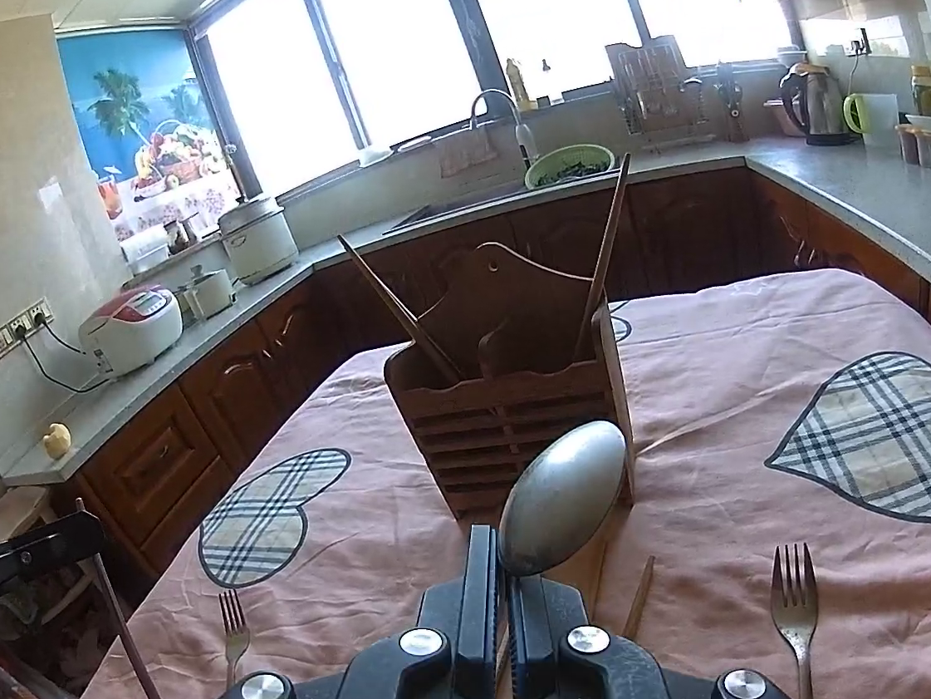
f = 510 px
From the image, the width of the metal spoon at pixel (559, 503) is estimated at 2.0 cm.
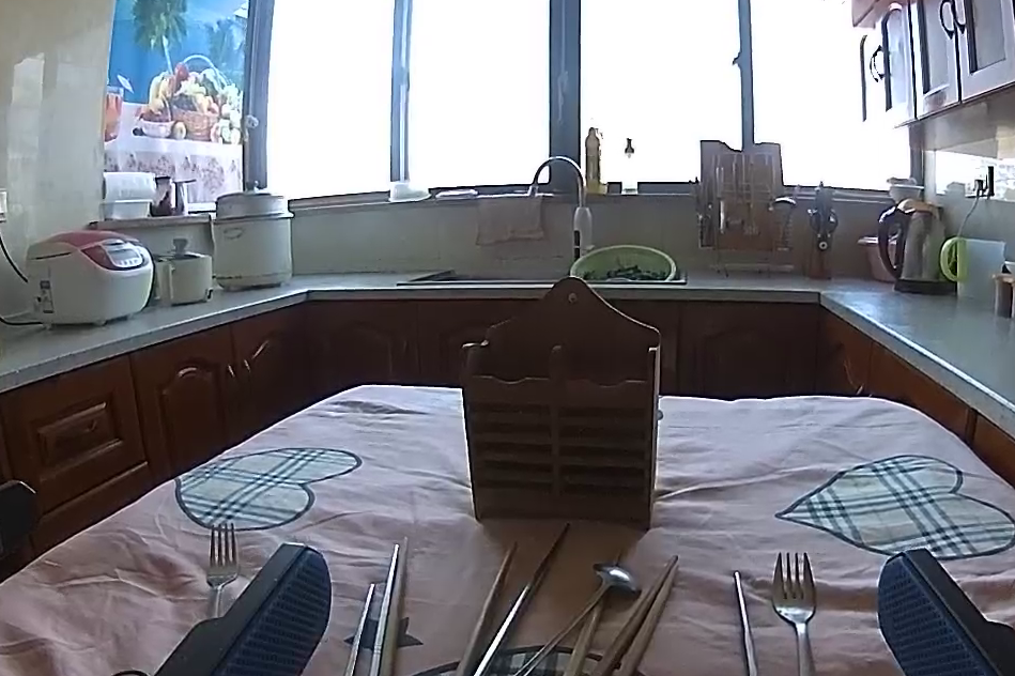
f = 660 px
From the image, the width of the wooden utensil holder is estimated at 14.7 cm.
